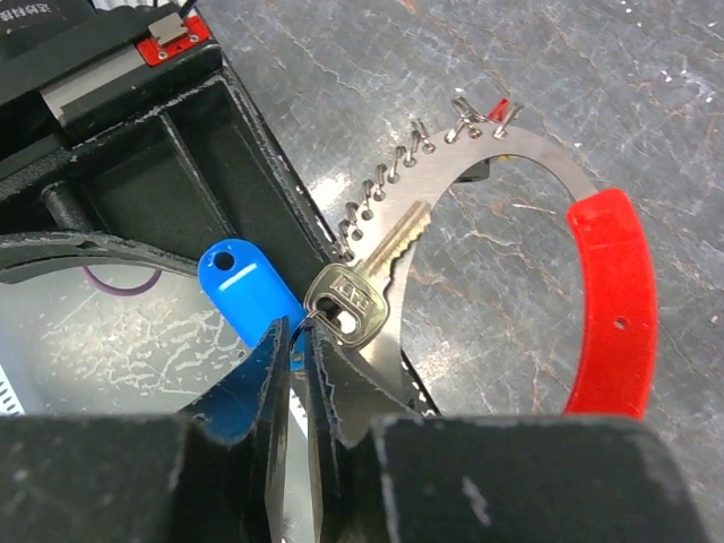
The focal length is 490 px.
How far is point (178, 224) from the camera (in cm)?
15.4
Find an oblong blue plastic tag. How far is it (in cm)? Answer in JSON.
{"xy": [246, 289], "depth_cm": 14.9}
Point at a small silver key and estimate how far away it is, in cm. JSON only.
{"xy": [345, 293], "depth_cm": 15.5}
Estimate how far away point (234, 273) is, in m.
0.15
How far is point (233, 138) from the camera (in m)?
0.16
